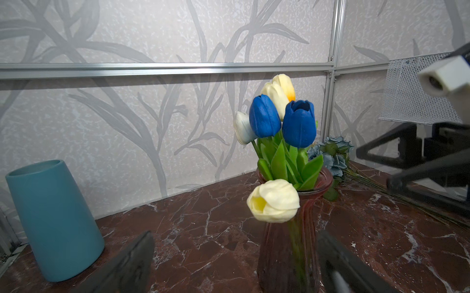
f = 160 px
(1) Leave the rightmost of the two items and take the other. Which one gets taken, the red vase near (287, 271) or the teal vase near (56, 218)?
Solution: The teal vase.
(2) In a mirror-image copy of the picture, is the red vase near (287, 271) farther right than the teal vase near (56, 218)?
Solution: No.
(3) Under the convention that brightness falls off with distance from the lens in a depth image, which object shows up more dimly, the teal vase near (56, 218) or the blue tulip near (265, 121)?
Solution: The teal vase.
